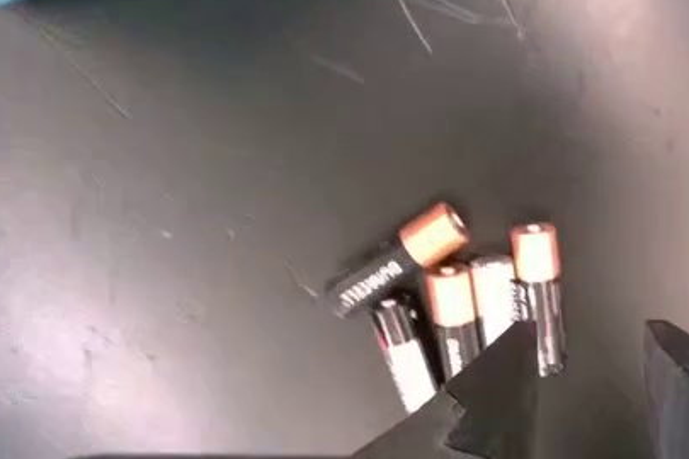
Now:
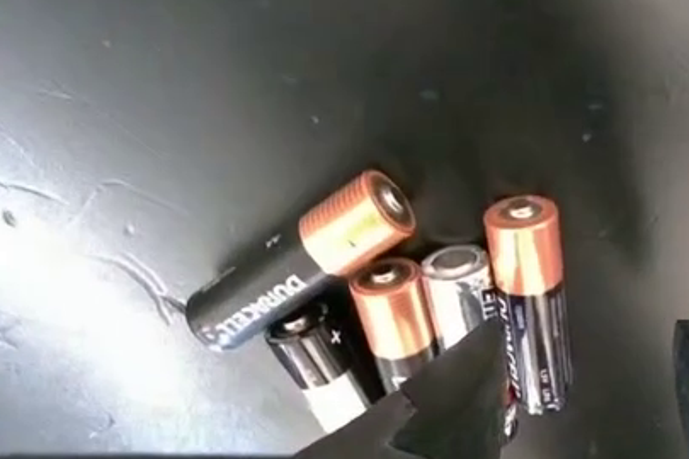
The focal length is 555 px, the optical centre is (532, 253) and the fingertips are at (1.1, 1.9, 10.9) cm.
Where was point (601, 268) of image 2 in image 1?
[584, 268]
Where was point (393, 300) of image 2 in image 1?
[452, 285]
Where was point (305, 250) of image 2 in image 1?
[403, 247]
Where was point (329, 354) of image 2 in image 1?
[406, 323]
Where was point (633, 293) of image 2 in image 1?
[605, 287]
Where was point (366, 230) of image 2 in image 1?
[440, 235]
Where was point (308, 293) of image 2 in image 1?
[401, 277]
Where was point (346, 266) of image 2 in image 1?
[427, 258]
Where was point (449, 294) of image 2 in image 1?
[488, 283]
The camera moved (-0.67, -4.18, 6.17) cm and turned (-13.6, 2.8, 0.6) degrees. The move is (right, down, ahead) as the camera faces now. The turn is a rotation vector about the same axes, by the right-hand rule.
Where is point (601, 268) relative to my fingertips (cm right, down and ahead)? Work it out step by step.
Same point in image 1: (584, 268)
Lens distortion: small
Without the rotation = (584, 268) rotated by (13.6, -2.8, -0.6) degrees = (557, 134)
Disparity in y = 134 - 268 = -134 px
Pixels from centre = 134 - 253 = -119 px
Depth = (focal length · move down - pixels from centre · move ahead) / disparity = (555 · (-4.18) - (-119) · 6.17) / (-134) = (-2319.9 - (-734.23)) / (-134) = -1585.67 / (-134) = 11.8 cm
Right of the camera = (x - centre x) · depth / focal length = (601 - 532) · 11.8 / 555 = 1.5 cm
Down from the camera = (y - centre y) · depth / focal length = (268 - 253) · 11.8 / 555 = 0.3 cm
From the fingertips = (right, down, depth) - fingertips = (1.5, 0.3, 11.8) - (1.1, 1.9, 10.9) = (0.4, -1.6, 0.9) cm
Would the fingertips close on that exact spot? maybe
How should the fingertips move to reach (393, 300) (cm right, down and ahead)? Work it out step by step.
Same point in image 1: (452, 285)
Lens distortion: small
Without the rotation = (452, 285) rotated by (13.6, -2.8, -0.6) degrees = (422, 153)
Disparity in y = 153 - 300 = -147 px
Pixels from centre = 153 - 253 = -100 px
Depth = (focal length · move down - pixels from centre · move ahead) / disparity = (555 · (-4.18) - (-100) · 6.17) / (-147) = (-2319.9 - (-617)) / (-147) = -1702.9 / (-147) = 11.6 cm
Right of the camera = (x - centre x) · depth / focal length = (393 - 532) · 11.6 / 555 = -2.9 cm
Down from the camera = (y - centre y) · depth / focal length = (300 - 253) · 11.6 / 555 = 1.0 cm
From the fingertips = (right, down, depth) - fingertips = (-2.9, 1.0, 11.6) - (1.1, 1.9, 10.9) = (-4.0, -0.9, 0.7) cm
Would the fingertips close on that exact spot? maybe
